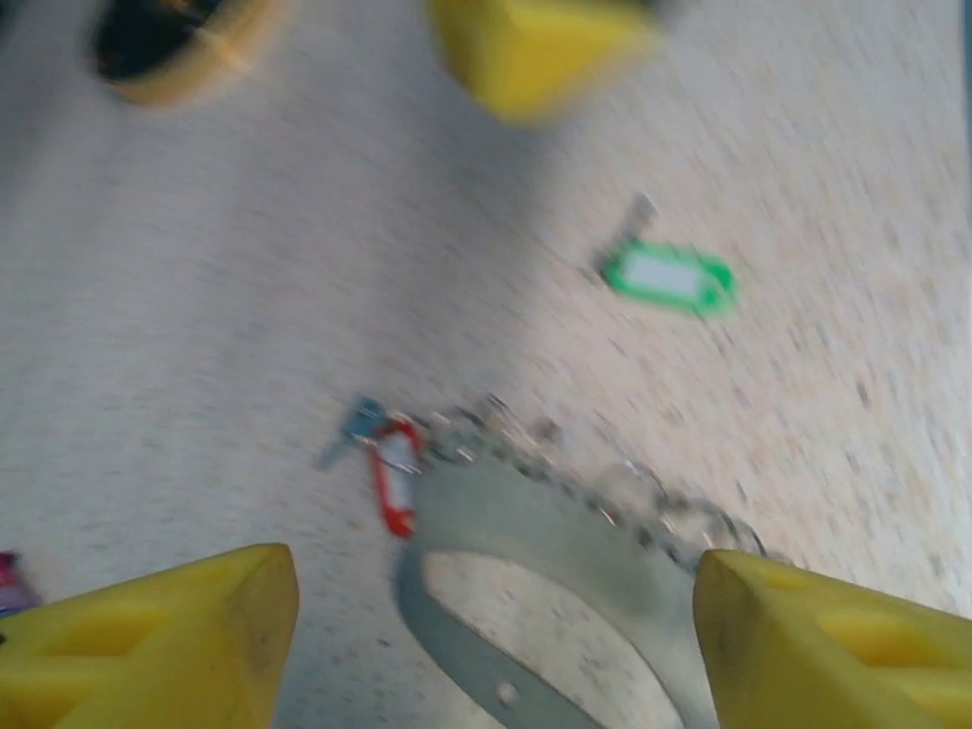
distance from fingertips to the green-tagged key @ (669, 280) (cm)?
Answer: 16.9 cm
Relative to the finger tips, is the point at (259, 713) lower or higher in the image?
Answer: lower
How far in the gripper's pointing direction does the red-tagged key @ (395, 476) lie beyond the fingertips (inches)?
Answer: 5.1 in
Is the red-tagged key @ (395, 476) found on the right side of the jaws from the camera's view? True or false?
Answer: false
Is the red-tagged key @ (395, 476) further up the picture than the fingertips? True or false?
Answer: true
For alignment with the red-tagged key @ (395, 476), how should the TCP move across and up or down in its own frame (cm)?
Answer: left: 4.1 cm and down: 8.0 cm
